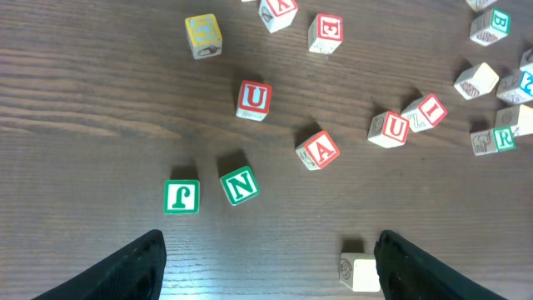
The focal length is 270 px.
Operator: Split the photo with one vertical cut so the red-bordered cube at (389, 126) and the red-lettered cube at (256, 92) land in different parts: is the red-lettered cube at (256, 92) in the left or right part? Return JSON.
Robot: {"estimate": "left"}
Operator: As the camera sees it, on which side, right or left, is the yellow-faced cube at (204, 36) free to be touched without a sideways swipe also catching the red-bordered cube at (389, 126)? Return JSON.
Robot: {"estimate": "left"}
